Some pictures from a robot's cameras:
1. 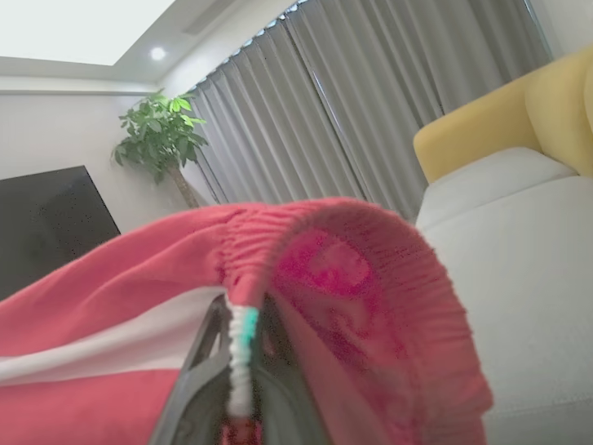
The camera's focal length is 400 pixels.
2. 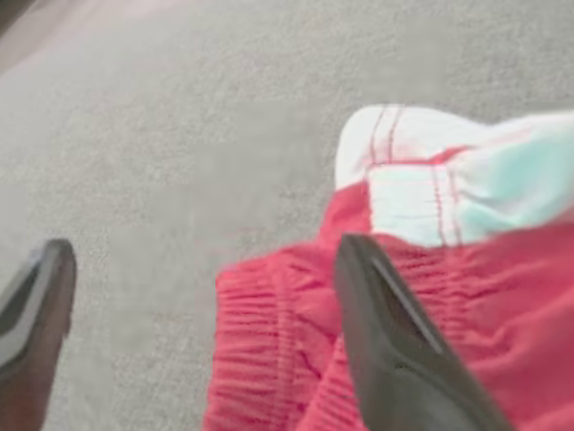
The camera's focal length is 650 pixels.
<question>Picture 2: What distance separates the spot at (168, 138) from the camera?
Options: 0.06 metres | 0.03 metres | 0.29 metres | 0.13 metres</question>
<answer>0.29 metres</answer>
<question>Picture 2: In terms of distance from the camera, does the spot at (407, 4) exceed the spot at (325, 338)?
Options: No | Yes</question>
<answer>Yes</answer>
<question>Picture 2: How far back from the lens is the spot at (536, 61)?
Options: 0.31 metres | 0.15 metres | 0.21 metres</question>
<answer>0.21 metres</answer>
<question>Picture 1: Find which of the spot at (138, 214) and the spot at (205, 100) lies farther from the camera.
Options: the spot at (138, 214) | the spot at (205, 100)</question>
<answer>the spot at (205, 100)</answer>
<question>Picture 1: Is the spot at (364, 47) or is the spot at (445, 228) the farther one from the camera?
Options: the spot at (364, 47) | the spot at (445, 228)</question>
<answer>the spot at (364, 47)</answer>
